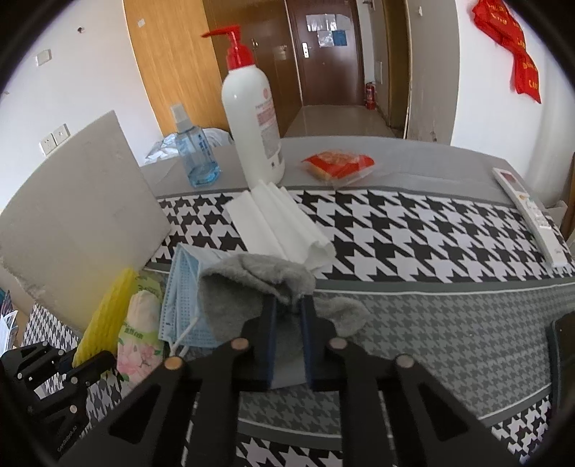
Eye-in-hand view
camera-nearest of the houndstooth tablecloth located at x=413, y=223 and the spot at x=176, y=102: the houndstooth tablecloth located at x=413, y=223
the houndstooth tablecloth located at x=413, y=223 to the fuzzy grey cloth located at x=252, y=284 dist: 16.8 cm
front-most of the spot at x=275, y=129, the fuzzy grey cloth located at x=252, y=284: the fuzzy grey cloth located at x=252, y=284
additional distance the spot at x=474, y=283 beyond the spot at x=229, y=386: 8.1 cm
